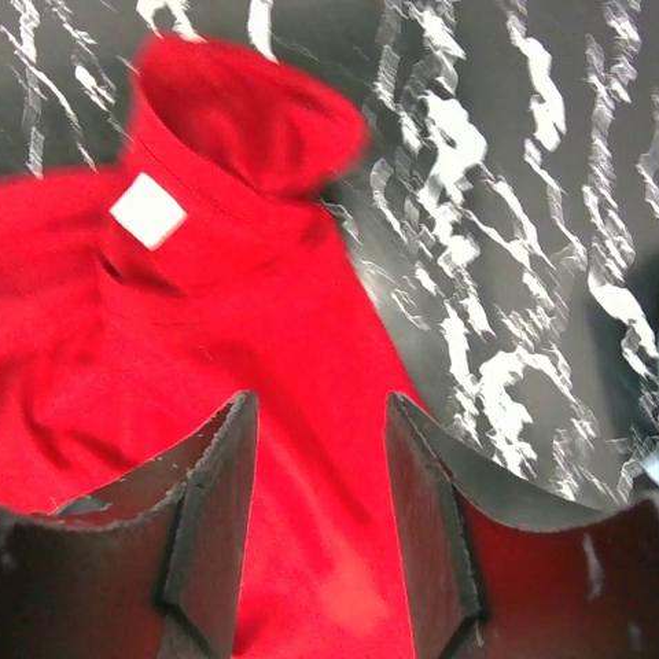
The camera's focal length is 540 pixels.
Q1. Can you tell whether the white label is broader than 12 millimeters? Answer in JSON.
A1. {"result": true}

Q2. Where along the depth axis is the white label, counting from the camera (mm)? Answer in JSON.
A2. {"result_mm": 258}

Q3. What distance separates the cloth at (59, 342) from the camera (mm)? Answer in JSON.
A3. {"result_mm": 282}

